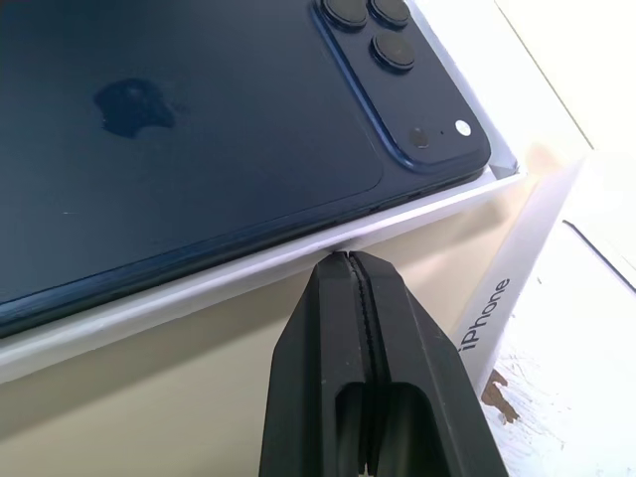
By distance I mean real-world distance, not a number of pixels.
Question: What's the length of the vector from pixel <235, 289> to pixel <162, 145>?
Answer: 36 millimetres.

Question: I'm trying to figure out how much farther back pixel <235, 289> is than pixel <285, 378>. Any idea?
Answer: 26 millimetres.

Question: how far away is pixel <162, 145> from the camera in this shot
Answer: 86 millimetres.

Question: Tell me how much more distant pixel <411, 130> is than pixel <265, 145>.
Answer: 20 millimetres.

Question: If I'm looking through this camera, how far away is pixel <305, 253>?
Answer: 92 millimetres.

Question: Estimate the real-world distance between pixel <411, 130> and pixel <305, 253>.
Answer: 52 millimetres.

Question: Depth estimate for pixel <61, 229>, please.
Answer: 72 millimetres.

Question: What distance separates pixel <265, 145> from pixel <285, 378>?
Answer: 55 millimetres.

